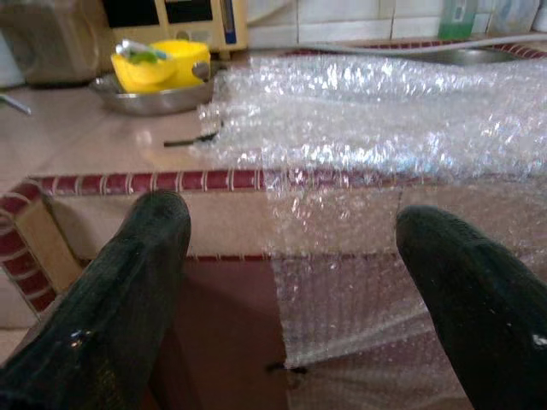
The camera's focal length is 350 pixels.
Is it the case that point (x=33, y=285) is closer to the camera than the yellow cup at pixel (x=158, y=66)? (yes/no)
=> Yes.
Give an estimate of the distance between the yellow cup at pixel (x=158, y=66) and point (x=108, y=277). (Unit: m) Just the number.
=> 0.323
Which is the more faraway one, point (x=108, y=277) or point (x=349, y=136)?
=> point (x=349, y=136)
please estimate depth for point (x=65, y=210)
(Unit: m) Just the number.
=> 0.272
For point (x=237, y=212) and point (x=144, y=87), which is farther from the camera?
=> point (x=144, y=87)
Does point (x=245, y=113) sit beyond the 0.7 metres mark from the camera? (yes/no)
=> No.
